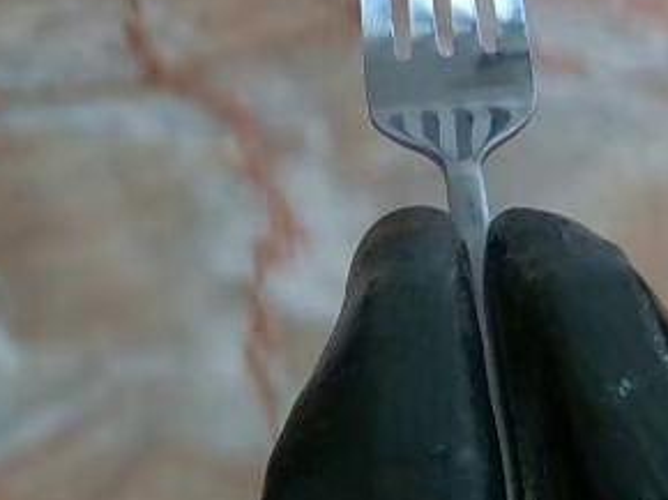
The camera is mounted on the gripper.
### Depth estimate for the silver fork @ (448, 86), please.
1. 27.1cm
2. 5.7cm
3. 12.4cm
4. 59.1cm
3.

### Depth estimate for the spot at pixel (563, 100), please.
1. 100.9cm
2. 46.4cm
2.

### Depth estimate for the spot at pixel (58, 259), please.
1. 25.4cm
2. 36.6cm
2.

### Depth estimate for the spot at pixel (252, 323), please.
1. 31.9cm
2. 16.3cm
1.

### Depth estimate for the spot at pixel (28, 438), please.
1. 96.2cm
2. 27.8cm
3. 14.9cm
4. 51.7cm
2.

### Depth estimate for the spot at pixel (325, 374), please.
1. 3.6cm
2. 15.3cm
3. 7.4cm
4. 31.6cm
3.

